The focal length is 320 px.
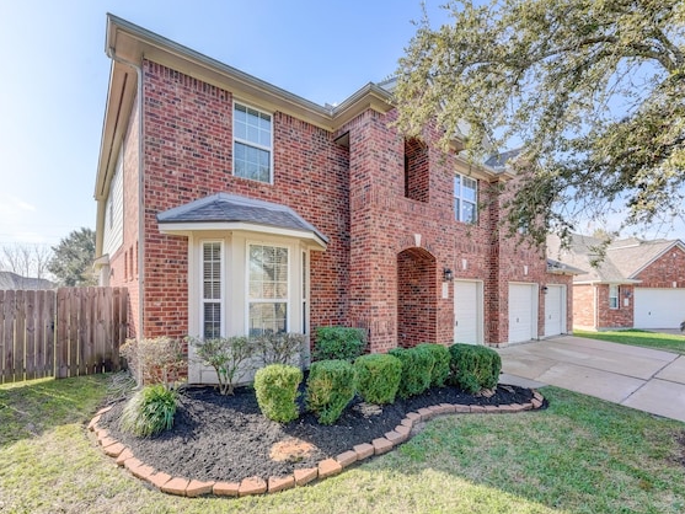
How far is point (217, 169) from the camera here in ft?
21.3

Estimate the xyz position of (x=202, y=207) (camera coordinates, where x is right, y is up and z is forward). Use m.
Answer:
(-2.68, 0.95, 5.99)

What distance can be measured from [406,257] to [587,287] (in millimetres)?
16214

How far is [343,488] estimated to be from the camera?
10.5ft

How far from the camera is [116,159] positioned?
31.7ft

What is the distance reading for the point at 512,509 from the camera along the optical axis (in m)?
3.00

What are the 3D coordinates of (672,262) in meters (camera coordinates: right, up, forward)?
(20.83, -0.34, 21.01)

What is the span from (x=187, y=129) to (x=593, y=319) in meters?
22.6

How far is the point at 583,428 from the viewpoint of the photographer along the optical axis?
4.95 metres

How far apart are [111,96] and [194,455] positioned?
7.49 meters

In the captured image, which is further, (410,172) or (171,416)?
(410,172)

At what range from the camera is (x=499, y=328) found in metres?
11.4

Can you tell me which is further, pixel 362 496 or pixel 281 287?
pixel 281 287

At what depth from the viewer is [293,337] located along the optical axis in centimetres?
598

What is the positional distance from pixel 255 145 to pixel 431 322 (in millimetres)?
6504

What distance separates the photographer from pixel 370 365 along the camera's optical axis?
4952 millimetres

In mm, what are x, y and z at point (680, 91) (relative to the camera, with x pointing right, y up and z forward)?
(3891, 1910, 3828)

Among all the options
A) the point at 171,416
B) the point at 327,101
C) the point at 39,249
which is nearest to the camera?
the point at 171,416

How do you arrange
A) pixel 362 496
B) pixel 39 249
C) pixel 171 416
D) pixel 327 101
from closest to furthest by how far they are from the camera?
pixel 362 496, pixel 171 416, pixel 327 101, pixel 39 249

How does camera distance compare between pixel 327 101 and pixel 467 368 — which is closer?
pixel 467 368

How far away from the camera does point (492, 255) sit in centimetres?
1171

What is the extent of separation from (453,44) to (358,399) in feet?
19.4

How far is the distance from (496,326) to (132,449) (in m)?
11.0
